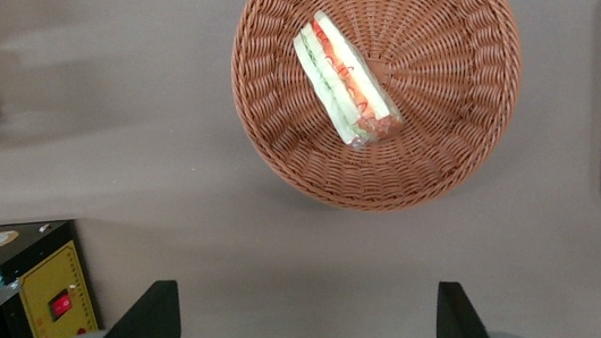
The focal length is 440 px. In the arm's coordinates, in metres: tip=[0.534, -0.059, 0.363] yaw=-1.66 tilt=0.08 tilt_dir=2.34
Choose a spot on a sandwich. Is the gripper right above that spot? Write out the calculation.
Sandwich: pixel (348, 86)
Spot straight below the gripper: (348, 122)
Offset right in the image ≈ 0.005 m
Offset up in the image ≈ 0.051 m
Image right, in the arm's axes = (cos(yaw), sin(yaw)) = (cos(-1.66), sin(-1.66)) = (-0.089, -0.996)
Image up, in the arm's axes = (-sin(yaw), cos(yaw)) = (0.996, -0.089)
Move = offset right * image right + offset up * image up = 0.005 * (-0.089, -0.996) + 0.051 * (0.996, -0.089) = (0.050, -0.010) m
Goal = tip + move = (0.534, -0.059) + (0.050, -0.010) = (0.584, -0.069) m
Length of the move = sqrt(0.050^2 + (-0.010)^2) = 0.051 m
Lined up (within 0.02 m)? 0.051 >= 0.02, so no
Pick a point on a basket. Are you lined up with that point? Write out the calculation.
Basket: pixel (456, 18)
Spot straight below the gripper: (348, 122)
Offset right in the image ≈ 0.116 m
Offset up in the image ≈ 0.115 m
Image right, in the arm's axes = (cos(yaw), sin(yaw)) = (cos(-1.66), sin(-1.66)) = (-0.089, -0.996)
Image up, in the arm's axes = (-sin(yaw), cos(yaw)) = (0.996, -0.089)
Move = offset right * image right + offset up * image up = 0.116 * (-0.089, -0.996) + 0.115 * (0.996, -0.089) = (0.104, -0.126) m
Goal = tip + move = (0.534, -0.059) + (0.104, -0.126) = (0.638, -0.185) m
Length of the move = sqrt(0.104^2 + (-0.126)^2) = 0.163 m
Lined up (within 0.02 m)? 0.163 >= 0.02, so no
